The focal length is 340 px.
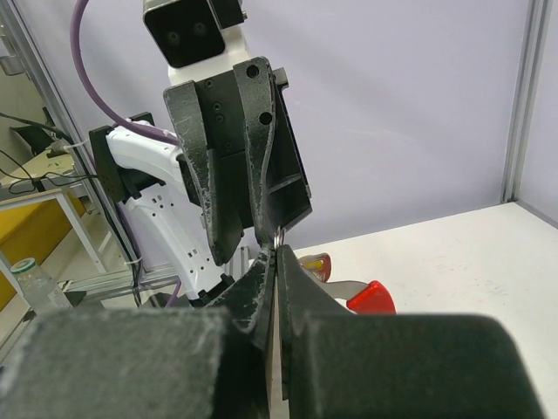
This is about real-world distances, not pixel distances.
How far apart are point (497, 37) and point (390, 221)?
1.578ft

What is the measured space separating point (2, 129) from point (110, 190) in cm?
336.9

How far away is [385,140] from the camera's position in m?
0.817

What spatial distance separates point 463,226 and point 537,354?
1.180 ft

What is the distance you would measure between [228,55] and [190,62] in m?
0.027

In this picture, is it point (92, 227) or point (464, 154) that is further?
point (92, 227)

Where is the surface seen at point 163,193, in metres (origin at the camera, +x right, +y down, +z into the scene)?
(-0.189, -0.030, 0.549)

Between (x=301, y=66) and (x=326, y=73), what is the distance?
5.7cm

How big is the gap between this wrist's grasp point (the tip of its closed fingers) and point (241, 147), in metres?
0.096

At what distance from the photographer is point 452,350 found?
0.032m

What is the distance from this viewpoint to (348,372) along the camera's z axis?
0.100 feet

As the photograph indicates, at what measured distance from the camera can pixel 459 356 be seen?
0.031m

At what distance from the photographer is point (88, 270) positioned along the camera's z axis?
7.547ft

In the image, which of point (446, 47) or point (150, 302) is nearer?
point (446, 47)

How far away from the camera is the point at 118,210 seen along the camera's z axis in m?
0.801

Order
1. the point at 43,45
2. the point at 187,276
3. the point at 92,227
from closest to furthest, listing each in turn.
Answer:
the point at 187,276
the point at 43,45
the point at 92,227

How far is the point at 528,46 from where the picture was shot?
2.408 ft

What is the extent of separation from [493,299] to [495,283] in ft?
0.152

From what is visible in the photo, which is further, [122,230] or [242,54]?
[122,230]

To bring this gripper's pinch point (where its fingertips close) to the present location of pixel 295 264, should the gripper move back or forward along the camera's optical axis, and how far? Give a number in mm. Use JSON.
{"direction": "back", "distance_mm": 32}

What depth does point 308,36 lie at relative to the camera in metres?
0.691

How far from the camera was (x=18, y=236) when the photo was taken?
91.10 inches

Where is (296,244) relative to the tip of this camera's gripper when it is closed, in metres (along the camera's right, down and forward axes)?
(0.044, 0.073, 0.786)

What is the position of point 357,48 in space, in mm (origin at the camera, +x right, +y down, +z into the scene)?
(164, -344, 711)

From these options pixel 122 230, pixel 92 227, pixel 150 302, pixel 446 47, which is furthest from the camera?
pixel 92 227

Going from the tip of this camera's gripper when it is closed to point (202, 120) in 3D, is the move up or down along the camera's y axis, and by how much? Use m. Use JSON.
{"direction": "up", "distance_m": 0.072}

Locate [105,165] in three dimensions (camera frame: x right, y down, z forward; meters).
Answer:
(-0.255, -0.068, 0.492)
